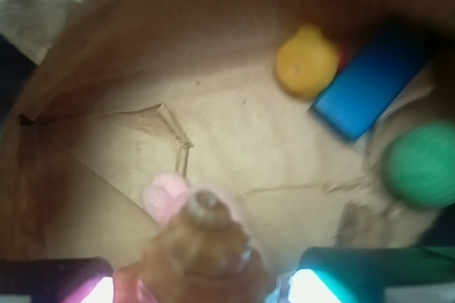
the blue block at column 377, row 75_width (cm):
3.0
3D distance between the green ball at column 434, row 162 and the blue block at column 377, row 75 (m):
0.054
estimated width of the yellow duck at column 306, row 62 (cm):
3.4
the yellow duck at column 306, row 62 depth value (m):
0.159
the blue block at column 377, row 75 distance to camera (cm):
15.6
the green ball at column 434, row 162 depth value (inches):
5.3
